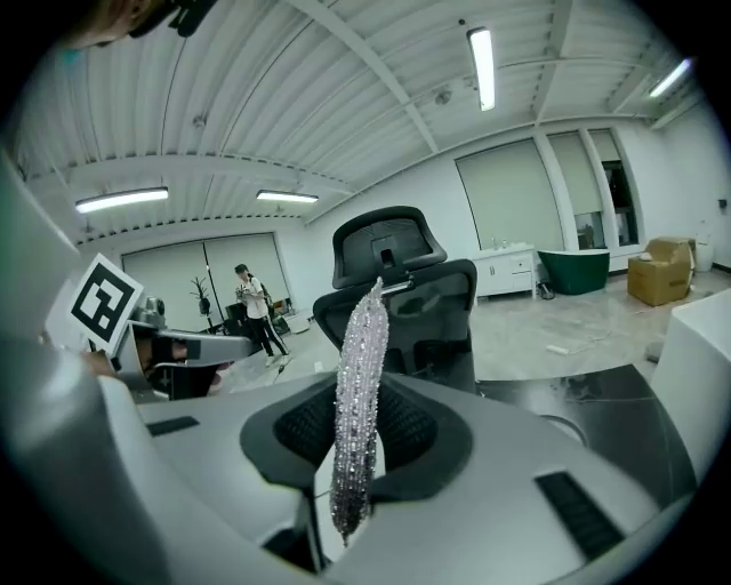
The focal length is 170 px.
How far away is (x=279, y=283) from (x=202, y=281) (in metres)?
1.81

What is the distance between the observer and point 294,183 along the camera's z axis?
2.58 meters

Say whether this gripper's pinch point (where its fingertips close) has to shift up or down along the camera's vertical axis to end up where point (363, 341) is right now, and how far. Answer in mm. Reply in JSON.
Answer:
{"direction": "up", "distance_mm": 25}

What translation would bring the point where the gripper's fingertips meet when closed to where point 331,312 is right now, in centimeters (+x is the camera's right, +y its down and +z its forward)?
(-8.7, 1.7, 39.8)

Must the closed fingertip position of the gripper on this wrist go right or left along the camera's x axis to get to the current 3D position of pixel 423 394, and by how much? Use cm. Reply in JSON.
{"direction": "right", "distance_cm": 3.5}

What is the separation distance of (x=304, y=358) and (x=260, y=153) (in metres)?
2.93

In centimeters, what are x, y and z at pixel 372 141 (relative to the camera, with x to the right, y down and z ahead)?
(14.5, -227.7, 217.7)

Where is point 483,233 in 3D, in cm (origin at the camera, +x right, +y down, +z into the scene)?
(211.3, -97.5, 260.5)

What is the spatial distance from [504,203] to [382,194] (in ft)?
7.71

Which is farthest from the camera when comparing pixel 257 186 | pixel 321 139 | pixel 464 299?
pixel 257 186

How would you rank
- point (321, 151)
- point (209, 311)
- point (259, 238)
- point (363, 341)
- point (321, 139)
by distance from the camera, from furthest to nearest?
point (259, 238)
point (209, 311)
point (321, 151)
point (321, 139)
point (363, 341)

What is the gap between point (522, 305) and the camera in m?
1.93

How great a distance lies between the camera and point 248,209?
309.8cm

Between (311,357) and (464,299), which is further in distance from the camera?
(311,357)

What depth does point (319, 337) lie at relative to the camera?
3.08 m

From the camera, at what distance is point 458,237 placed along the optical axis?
282.2 cm

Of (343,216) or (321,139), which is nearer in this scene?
(321,139)

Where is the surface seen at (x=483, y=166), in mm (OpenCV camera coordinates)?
(2102, -2150, 2277)

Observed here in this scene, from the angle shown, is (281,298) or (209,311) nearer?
(209,311)

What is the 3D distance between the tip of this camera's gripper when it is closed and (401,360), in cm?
56.5

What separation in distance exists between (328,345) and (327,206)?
333.3 centimetres

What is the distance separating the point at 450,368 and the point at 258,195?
3003mm

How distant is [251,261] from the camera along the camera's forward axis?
365.6 cm

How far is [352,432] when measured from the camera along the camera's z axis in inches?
2.93

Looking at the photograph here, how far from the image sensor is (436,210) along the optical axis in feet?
9.52

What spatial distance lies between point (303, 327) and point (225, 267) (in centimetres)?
218.6

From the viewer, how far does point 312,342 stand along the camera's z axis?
293.0 cm
